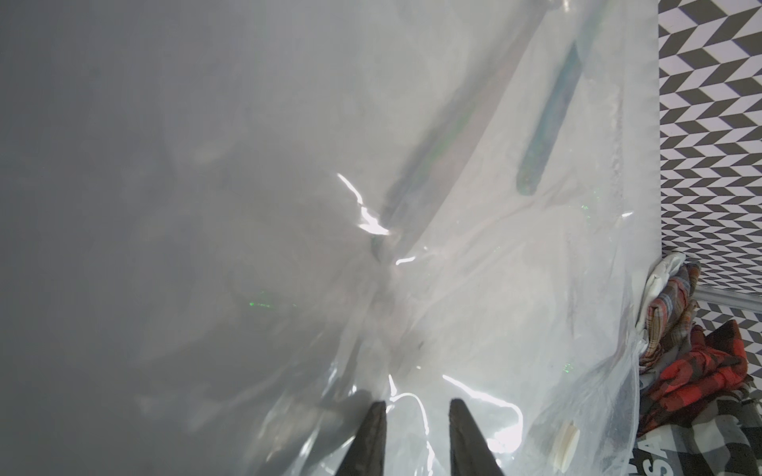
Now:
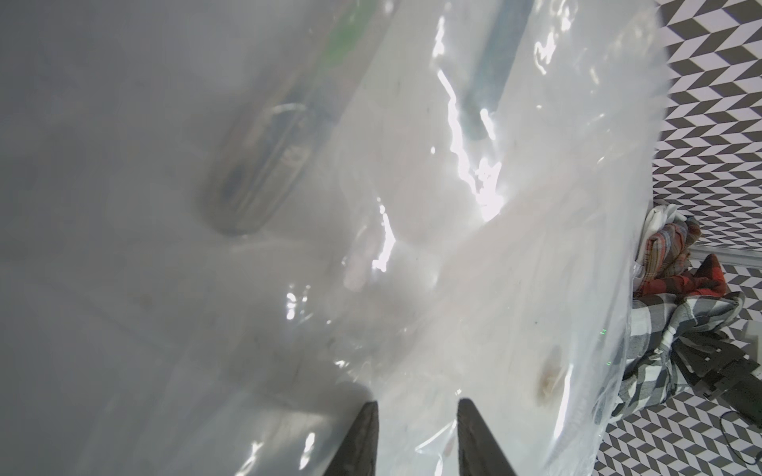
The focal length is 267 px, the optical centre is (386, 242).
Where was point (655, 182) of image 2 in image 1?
[665, 227]
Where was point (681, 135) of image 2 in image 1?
[690, 186]
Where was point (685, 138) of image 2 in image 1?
[693, 189]
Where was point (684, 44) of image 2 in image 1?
[692, 109]
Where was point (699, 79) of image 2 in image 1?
[706, 140]
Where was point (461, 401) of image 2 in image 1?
on the gripper
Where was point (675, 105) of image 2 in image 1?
[684, 159]
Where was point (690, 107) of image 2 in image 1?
[698, 162]
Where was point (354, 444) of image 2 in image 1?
on the gripper
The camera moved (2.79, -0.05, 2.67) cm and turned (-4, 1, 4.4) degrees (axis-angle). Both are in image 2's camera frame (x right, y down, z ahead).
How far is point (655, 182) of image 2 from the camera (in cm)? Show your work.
Match in image 1: (665, 227)
Lens distortion: small
With the camera's turn undone = (665, 227) rotated by (4, -1, -4.4) degrees = (655, 188)
Shift in y = 188 - 182 = 6 px, too small to triangulate
Depth by eye: about 49.7 cm
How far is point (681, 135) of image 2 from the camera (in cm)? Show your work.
Match in image 1: (690, 186)
Lens distortion: small
With the camera's turn undone = (690, 186) rotated by (4, -1, -4.4) degrees = (680, 144)
Shift in y = 144 - 135 = 9 px, too small to triangulate
Depth by eye: about 37.8 cm
